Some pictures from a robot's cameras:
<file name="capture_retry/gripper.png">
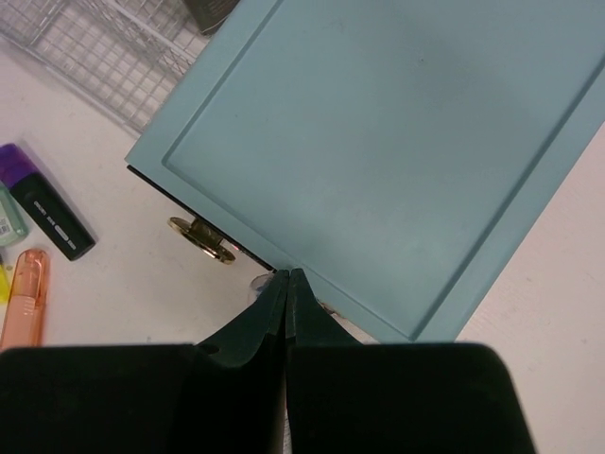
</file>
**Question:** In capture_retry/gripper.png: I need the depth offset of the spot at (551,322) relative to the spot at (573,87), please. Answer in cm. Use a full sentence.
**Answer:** Taking the spot at (573,87) as the reference, the spot at (551,322) is farther away by 14.3 cm.

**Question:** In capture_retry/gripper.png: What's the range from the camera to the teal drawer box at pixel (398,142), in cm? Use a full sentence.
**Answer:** The estimated depth of the teal drawer box at pixel (398,142) from the camera is 16.4 cm.

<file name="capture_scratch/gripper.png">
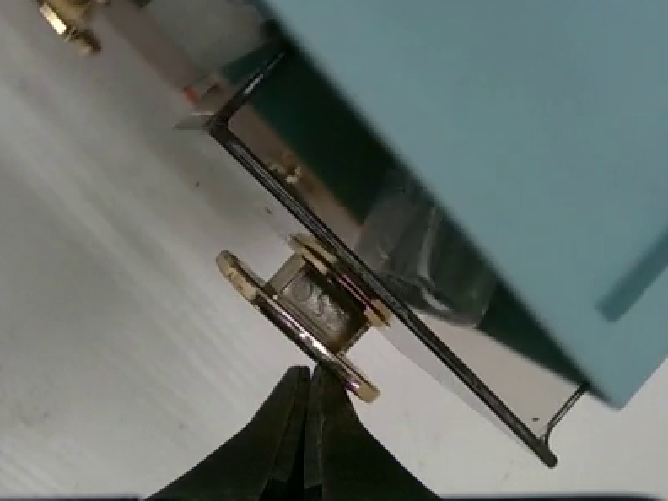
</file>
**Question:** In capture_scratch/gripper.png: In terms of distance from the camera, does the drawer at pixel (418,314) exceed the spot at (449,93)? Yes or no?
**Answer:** Yes

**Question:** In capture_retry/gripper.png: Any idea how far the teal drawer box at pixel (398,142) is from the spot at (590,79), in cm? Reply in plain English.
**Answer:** Straight-line distance, the teal drawer box at pixel (398,142) to the spot at (590,79): 9.0 cm.

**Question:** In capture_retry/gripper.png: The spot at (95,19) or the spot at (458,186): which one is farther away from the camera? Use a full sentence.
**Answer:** Comparing the spot at (458,186) and the spot at (95,19), the more distant object is the spot at (95,19).

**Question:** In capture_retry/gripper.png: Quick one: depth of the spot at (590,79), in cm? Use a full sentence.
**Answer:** Measured from the camera, the spot at (590,79) is 16.4 cm away.

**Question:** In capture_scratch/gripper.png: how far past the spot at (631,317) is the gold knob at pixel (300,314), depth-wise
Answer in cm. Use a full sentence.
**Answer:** Depth-wise, the gold knob at pixel (300,314) exceeds the spot at (631,317) by 2.3 cm.

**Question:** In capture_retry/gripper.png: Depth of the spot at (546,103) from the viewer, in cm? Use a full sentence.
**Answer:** The z-distance from the camera to the spot at (546,103) is 16.4 cm.

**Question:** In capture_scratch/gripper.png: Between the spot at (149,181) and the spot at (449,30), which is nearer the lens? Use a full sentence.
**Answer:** Of the two, the spot at (449,30) and the spot at (149,181), the one nearest the camera is the spot at (449,30).

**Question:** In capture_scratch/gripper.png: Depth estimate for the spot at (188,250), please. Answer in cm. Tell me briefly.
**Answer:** The spot at (188,250) sits 23.3 cm from the camera.

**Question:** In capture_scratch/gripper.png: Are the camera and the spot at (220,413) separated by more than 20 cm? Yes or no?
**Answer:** Yes

